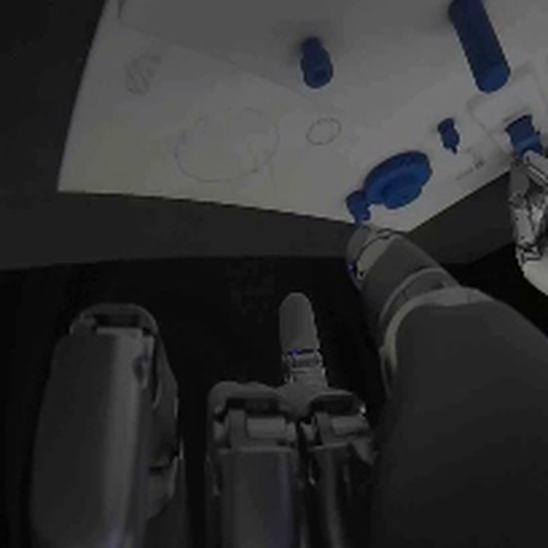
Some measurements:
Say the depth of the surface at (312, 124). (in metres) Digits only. 0.227
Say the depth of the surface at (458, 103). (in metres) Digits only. 0.230
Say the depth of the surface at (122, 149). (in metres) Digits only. 0.201
